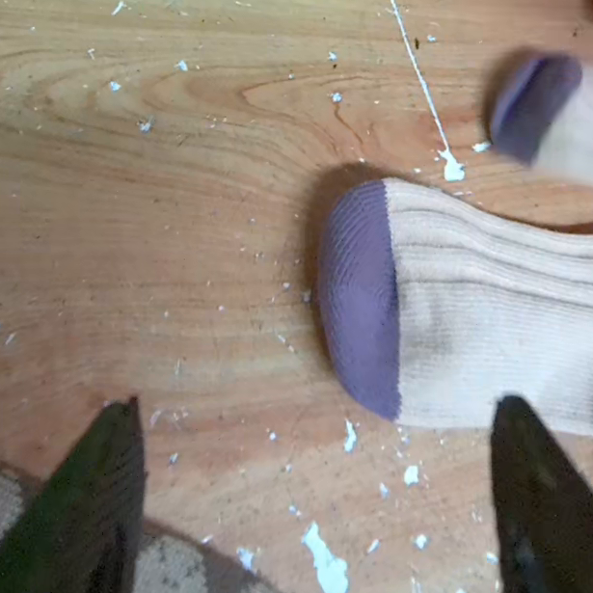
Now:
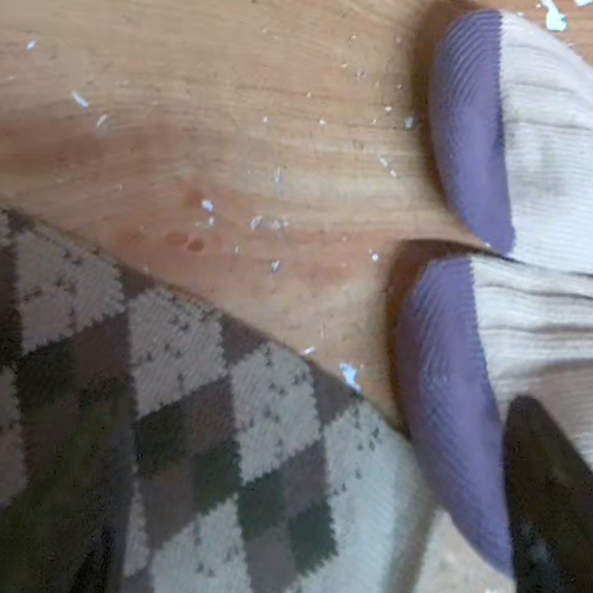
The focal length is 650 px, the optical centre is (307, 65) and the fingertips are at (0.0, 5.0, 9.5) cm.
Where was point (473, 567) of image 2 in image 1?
out of view
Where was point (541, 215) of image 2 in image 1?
[428, 376]
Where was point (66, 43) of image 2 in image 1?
out of view
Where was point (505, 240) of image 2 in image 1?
[390, 408]
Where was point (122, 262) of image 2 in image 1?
[25, 475]
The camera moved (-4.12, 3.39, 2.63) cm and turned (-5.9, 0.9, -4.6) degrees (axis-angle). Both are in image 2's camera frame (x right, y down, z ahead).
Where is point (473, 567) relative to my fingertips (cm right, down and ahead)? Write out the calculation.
Same point in image 1: out of view, so can't triangulate
Depth: about 16.6 cm
Right of the camera: about 4.2 cm
Down from the camera: about 12.0 cm
From the fingertips = (right, down, depth) - fingertips = (4.2, 12.0, 16.6) - (0.0, 5.0, 9.5) = (4.2, 7.0, 7.1) cm
Between the fingers? no
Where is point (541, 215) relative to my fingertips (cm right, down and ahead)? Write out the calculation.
Same point in image 1: (428, 376)
Lens distortion: small
Corrected for the turn = (428, 376) rotated by (5.9, -0.9, 4.6) degrees = (391, 305)
Shift in x = 391 - 541 = -150 px
Pixels from centre = 391 - 307 = 84 px
Depth = (focal length * move right - pixels from centre * move ahead) / shift = (650 * (-4.12) - 84 * 2.63) / (-150) = (-2678 - 220.92) / (-150) = -2898.92 / (-150) = 19.3 cm
Right of the camera: about 6.9 cm
Down from the camera: about 4.2 cm
From the fingertips = (right, down, depth) - fingertips = (6.9, 4.2, 19.3) - (0.0, 5.0, 9.5) = (6.9, -0.8, 9.8) cm
Between the fingers? no
